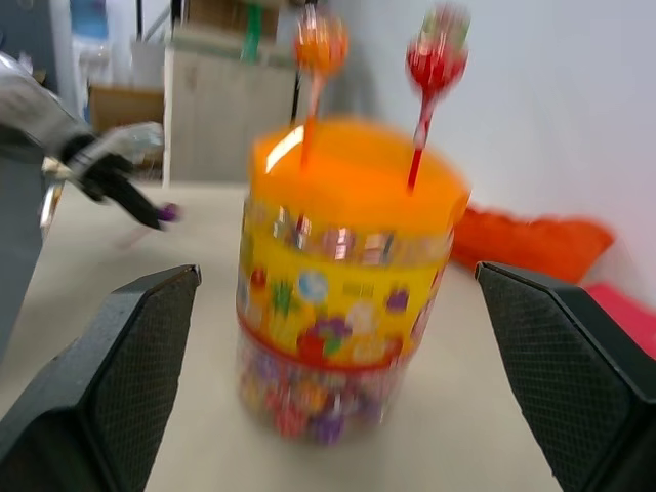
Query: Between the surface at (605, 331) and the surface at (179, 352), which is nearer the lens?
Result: The surface at (605, 331)
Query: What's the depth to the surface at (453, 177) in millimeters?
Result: Roughly 246 mm
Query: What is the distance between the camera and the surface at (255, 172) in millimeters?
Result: Roughly 243 mm
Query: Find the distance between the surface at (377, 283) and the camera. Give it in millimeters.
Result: Roughly 234 mm
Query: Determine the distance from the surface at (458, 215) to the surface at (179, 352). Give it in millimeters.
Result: Roughly 206 mm
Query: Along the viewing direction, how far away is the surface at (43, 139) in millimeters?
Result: Roughly 411 mm
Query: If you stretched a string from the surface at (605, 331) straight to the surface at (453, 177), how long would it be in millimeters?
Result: Roughly 193 mm
